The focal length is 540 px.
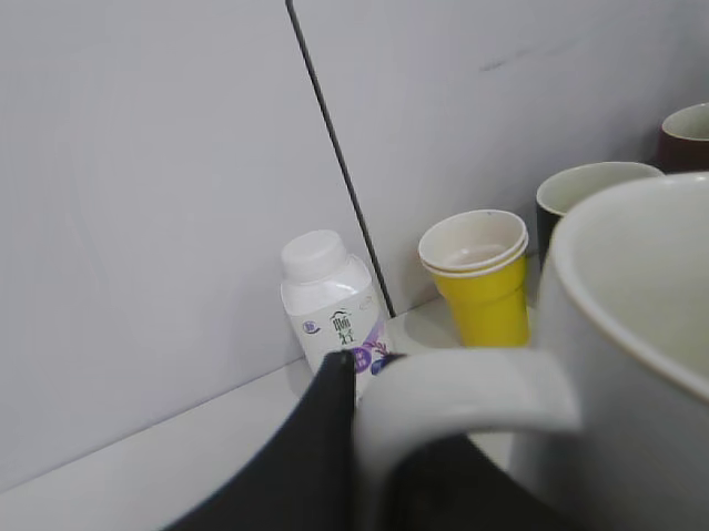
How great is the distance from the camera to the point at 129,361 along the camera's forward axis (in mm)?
409

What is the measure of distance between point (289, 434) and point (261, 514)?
0.83 inches

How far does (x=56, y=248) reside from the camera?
36.1 centimetres

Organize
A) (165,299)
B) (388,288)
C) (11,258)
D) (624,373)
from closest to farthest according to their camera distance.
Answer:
(624,373)
(11,258)
(165,299)
(388,288)

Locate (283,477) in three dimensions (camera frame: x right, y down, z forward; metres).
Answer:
(-0.009, 0.028, 0.074)

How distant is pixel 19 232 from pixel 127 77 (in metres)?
0.121

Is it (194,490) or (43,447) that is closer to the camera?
(194,490)

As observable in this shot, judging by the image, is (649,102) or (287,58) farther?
(649,102)

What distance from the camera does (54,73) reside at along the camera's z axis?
322mm

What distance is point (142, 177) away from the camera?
36.0 centimetres

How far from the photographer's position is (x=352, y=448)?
0.278 feet

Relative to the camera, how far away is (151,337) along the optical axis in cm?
40.6

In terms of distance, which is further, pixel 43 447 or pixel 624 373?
pixel 43 447

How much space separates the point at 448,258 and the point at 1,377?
12.68 inches

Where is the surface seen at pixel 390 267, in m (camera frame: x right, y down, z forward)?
(0.029, 0.002, 0.447)

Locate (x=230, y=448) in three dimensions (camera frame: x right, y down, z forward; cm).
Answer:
(-8.6, 12.7, 38.5)

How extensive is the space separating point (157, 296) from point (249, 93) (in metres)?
0.158

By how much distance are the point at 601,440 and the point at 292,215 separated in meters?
0.343

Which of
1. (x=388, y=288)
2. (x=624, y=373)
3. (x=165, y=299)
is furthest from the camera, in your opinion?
(x=388, y=288)

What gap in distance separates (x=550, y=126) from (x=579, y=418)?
1.356 feet

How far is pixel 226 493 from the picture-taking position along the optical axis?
70 millimetres

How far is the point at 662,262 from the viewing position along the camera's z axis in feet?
0.345

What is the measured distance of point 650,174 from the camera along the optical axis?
37.0 cm
